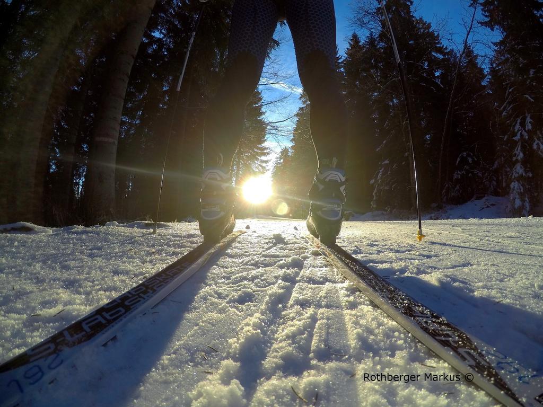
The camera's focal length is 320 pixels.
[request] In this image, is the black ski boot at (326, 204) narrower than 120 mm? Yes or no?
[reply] yes
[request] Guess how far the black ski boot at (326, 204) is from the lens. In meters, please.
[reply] Somewhere near 0.922 m.
